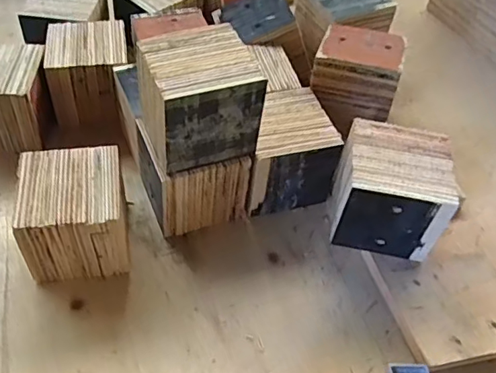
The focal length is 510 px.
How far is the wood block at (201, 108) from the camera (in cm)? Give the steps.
Edge pixels: (204, 26), (203, 166)
Real size ≈ 12.9 cm
Apparent size = √((204 - 203)² + (166 - 26)²) = 140 px
Distance = focal length · real size / apparent size = 510 · 12.9 / 140 = 47.0 cm
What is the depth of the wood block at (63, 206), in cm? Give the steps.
Edge pixels: (68, 148), (68, 280)
Real size ≈ 12.9 cm
Apparent size = 280 - 148 = 132 px
Distance = focal length · real size / apparent size = 510 · 12.9 / 132 = 49.8 cm
